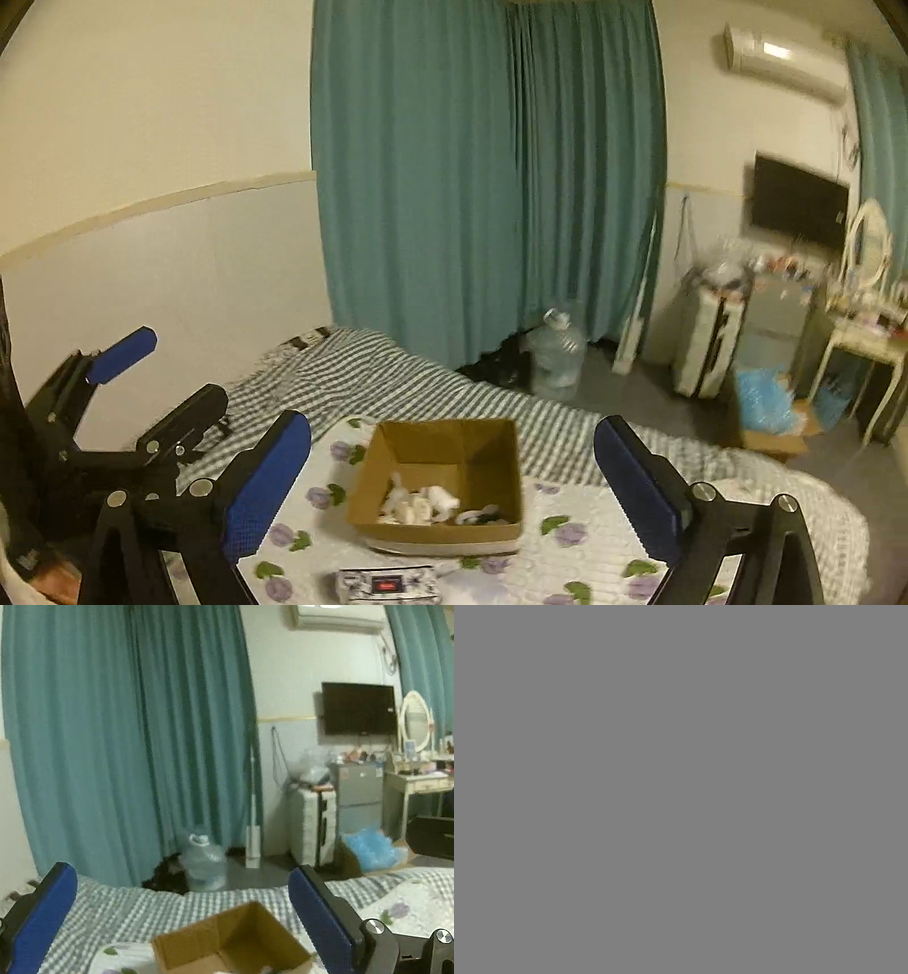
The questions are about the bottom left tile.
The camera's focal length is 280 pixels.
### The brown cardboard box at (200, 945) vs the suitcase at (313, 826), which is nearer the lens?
That would be the brown cardboard box.

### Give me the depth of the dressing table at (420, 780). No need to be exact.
Looks like 182 cm.

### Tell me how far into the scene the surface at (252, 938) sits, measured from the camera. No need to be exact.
Estimated at 53 cm.

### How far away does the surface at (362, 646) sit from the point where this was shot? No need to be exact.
Roughly 205 cm from the viewpoint.

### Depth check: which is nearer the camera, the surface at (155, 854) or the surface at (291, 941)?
The surface at (291, 941), I think.

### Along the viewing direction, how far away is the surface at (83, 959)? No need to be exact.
44 cm.

